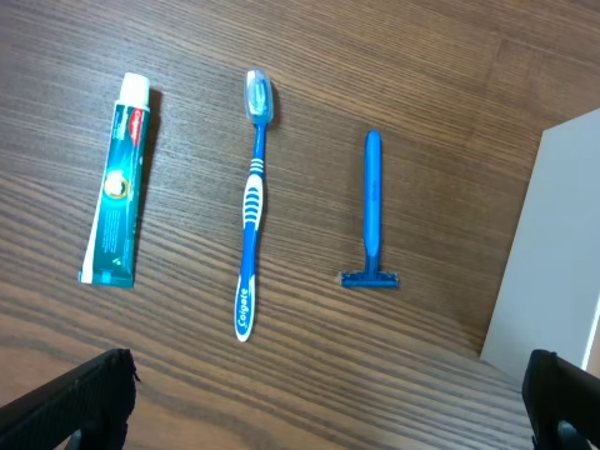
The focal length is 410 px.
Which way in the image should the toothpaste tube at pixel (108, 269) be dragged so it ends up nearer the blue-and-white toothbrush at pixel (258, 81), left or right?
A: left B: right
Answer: B
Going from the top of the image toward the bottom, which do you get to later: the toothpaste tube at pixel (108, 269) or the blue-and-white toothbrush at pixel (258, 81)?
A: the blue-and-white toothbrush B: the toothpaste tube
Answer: B
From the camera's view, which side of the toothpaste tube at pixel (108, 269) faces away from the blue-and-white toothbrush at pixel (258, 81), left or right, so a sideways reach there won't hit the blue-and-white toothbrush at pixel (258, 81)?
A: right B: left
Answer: B
